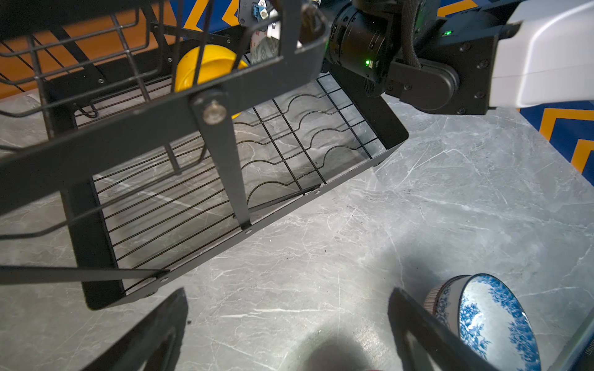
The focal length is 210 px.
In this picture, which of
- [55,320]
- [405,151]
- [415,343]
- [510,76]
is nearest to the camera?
[415,343]

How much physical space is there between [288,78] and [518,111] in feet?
2.006

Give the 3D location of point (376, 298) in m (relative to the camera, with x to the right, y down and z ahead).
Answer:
(0.119, 0.150, 0.284)

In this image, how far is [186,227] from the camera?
0.287 meters

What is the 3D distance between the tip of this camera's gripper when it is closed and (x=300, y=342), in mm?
213

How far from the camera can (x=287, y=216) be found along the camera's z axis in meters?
0.309

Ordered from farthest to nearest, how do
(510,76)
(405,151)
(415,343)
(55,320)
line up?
1. (405,151)
2. (55,320)
3. (510,76)
4. (415,343)

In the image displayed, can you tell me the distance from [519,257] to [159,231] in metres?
0.543

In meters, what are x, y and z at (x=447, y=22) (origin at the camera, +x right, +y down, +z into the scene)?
(0.141, -0.132, 0.184)

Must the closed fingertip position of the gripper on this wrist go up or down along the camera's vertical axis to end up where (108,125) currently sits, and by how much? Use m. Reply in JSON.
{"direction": "up", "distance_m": 0.066}

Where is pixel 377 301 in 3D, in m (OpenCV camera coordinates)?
(0.119, 0.153, 0.283)

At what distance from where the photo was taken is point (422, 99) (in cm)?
18.8

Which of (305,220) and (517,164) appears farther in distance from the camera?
(517,164)

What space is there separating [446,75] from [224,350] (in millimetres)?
344

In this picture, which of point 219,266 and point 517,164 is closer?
point 219,266

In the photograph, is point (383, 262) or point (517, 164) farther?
point (517, 164)

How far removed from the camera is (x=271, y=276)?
27.9cm

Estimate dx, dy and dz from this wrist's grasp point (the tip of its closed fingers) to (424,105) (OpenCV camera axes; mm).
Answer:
(124, -116, 95)

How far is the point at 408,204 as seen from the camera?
1.108 ft

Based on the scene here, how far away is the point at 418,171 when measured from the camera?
0.361m

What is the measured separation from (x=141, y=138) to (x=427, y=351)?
119mm

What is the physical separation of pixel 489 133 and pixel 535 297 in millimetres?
270

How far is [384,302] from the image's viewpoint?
0.932 ft

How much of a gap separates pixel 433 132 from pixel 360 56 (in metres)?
0.275

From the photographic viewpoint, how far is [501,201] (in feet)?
1.179

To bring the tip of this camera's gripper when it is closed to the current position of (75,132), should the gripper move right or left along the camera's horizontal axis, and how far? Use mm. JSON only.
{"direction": "left", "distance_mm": 58}

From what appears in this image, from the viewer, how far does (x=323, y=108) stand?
0.379m
